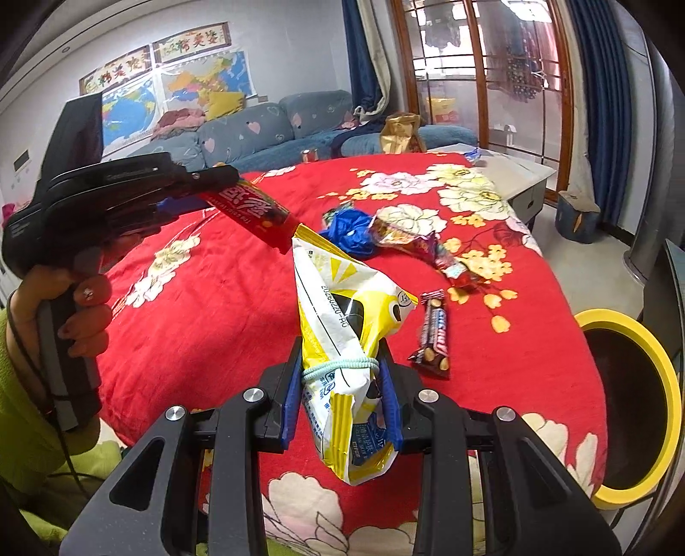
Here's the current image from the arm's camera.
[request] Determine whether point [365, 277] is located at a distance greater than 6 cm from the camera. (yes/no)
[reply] Yes.
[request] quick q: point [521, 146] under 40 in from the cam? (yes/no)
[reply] No.
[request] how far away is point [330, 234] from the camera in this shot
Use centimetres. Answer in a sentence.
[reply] Point [330, 234] is at a depth of 31.6 cm.
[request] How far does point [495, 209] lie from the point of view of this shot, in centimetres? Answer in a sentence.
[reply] In camera coordinates, point [495, 209] has a depth of 33.2 cm.
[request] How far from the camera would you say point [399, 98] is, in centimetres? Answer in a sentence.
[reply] The range from the camera to point [399, 98] is 220.3 cm.
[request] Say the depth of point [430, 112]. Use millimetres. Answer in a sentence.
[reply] Point [430, 112] has a depth from the camera of 2194 mm.
